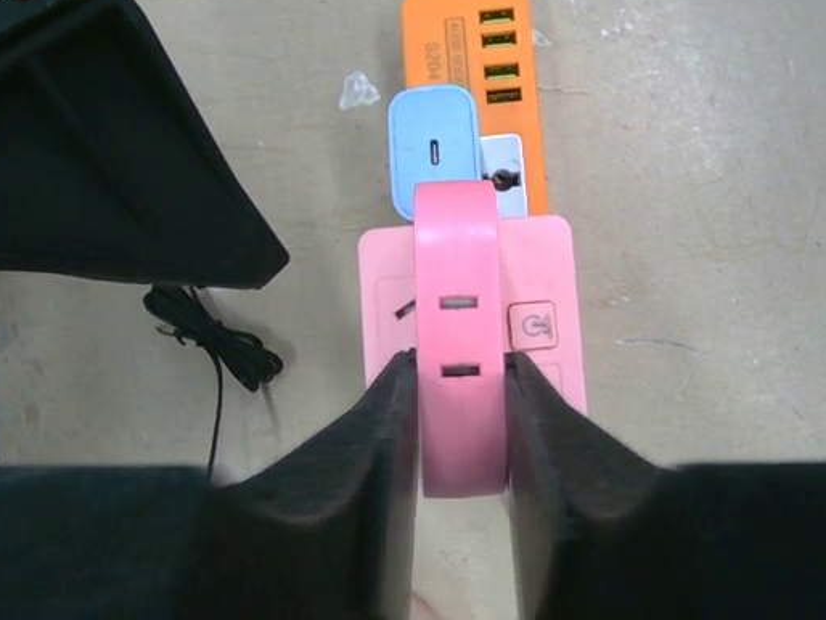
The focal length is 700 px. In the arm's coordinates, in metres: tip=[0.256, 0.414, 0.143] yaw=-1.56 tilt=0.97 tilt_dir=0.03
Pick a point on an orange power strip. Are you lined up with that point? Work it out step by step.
Orange power strip: pixel (465, 18)
Going straight down, the gripper lands at: (462, 367)
Offset right in the image ≈ -0.003 m
Offset up in the image ≈ 0.127 m
Image right, in the arm's axes = (cos(yaw), sin(yaw)) = (cos(-1.56), sin(-1.56)) = (0.011, -1.000)
Image up, in the arm's axes = (-sin(yaw), cos(yaw)) = (1.000, 0.011)
Move = offset right * image right + offset up * image up = -0.003 * (0.011, -1.000) + 0.127 * (1.000, 0.011) = (0.127, 0.004) m
Goal = tip + move = (0.256, 0.414) + (0.127, 0.004) = (0.383, 0.418) m
Distance to move = sqrt(0.127^2 + 0.004^2) = 0.127 m
Lined up (within 0.02 m)? 0.127 >= 0.02, so no
